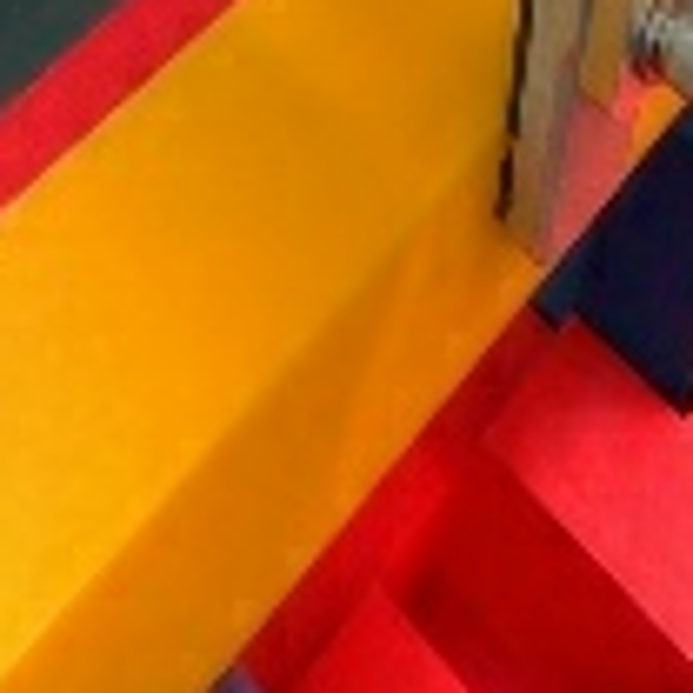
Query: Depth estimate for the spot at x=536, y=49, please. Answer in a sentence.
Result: Relative to the camera, the spot at x=536, y=49 sits at a depth of 11.2 centimeters.
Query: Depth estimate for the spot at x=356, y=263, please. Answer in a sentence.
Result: Relative to the camera, the spot at x=356, y=263 sits at a depth of 11.8 centimeters.
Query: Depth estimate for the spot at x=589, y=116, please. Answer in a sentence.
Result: Relative to the camera, the spot at x=589, y=116 sits at a depth of 11.8 centimeters.
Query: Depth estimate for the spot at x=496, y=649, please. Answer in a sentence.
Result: Relative to the camera, the spot at x=496, y=649 sits at a depth of 25.7 centimeters.
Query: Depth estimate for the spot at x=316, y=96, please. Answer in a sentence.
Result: Relative to the camera, the spot at x=316, y=96 sits at a depth of 12.8 centimeters.
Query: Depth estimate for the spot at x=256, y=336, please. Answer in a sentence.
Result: Relative to the camera, the spot at x=256, y=336 sits at a depth of 11.4 centimeters.
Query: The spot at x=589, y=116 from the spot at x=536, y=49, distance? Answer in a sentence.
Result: From the spot at x=589, y=116 to the spot at x=536, y=49 it is 1.1 centimeters.
